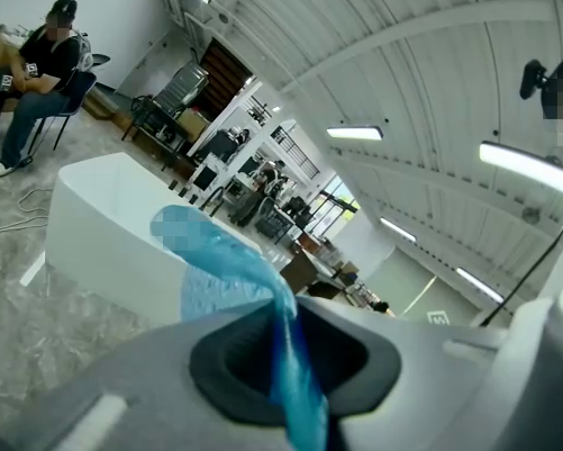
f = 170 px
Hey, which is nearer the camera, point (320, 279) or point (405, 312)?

point (320, 279)

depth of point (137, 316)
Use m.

0.80

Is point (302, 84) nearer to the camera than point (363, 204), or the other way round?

point (302, 84)

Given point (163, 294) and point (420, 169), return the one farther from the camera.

point (420, 169)

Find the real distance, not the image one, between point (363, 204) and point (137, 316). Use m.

5.55

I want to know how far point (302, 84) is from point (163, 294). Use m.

3.50

